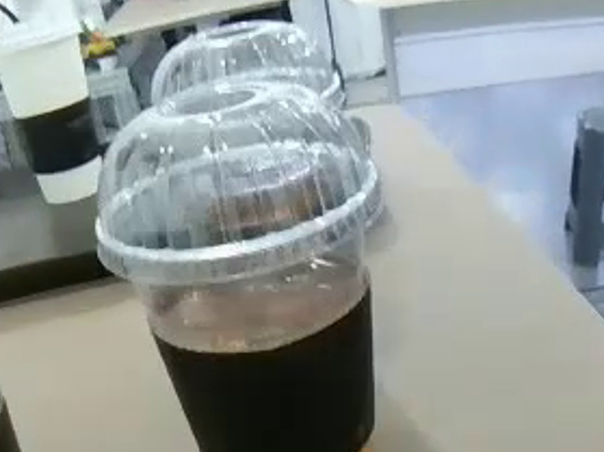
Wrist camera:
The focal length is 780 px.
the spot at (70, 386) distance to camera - 44.0 cm
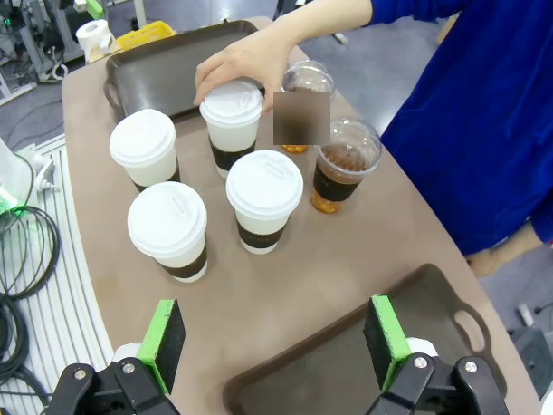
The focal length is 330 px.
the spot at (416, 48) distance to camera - 242.5 cm
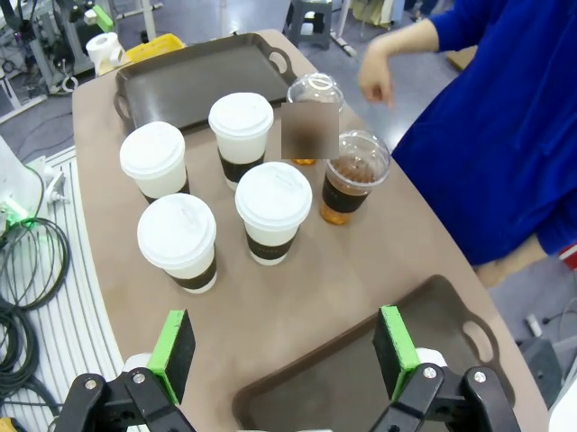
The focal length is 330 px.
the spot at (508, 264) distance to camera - 60.5 cm
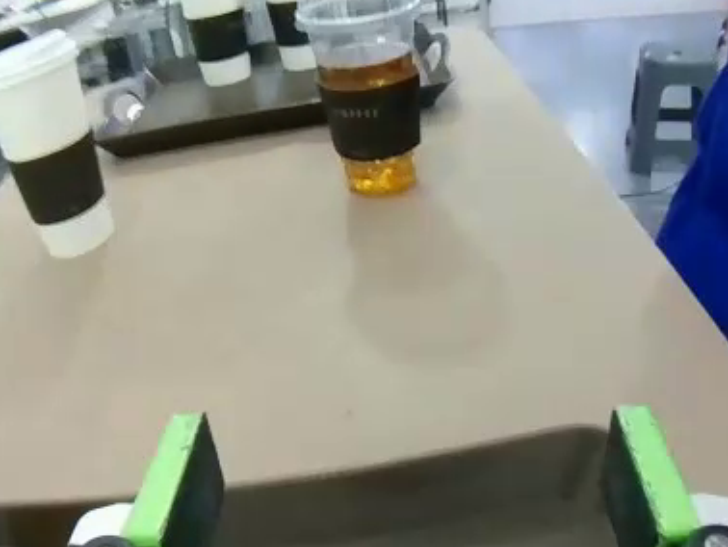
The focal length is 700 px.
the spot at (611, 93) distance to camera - 304.6 cm
